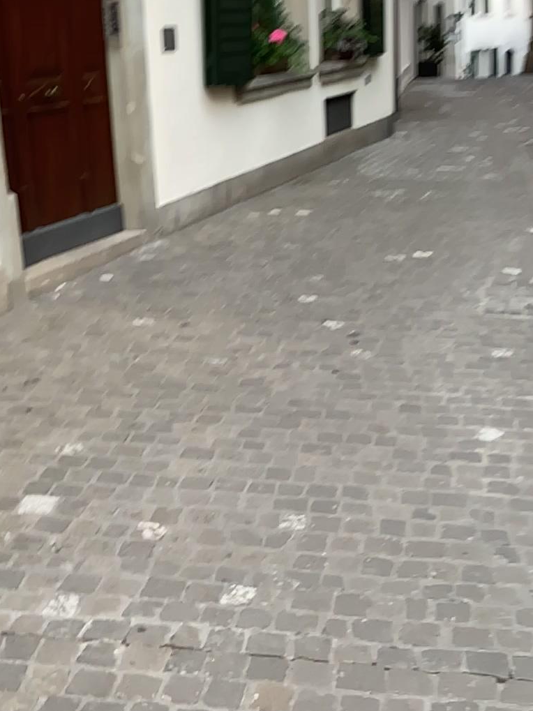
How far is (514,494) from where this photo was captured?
343cm

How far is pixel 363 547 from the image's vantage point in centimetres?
312

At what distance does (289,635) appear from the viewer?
8.86 ft

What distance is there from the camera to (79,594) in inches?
114

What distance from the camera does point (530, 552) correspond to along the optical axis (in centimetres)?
308

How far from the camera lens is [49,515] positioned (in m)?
3.33

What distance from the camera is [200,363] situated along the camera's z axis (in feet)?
15.0

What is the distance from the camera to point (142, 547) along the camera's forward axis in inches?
124

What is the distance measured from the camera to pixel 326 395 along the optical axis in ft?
13.9
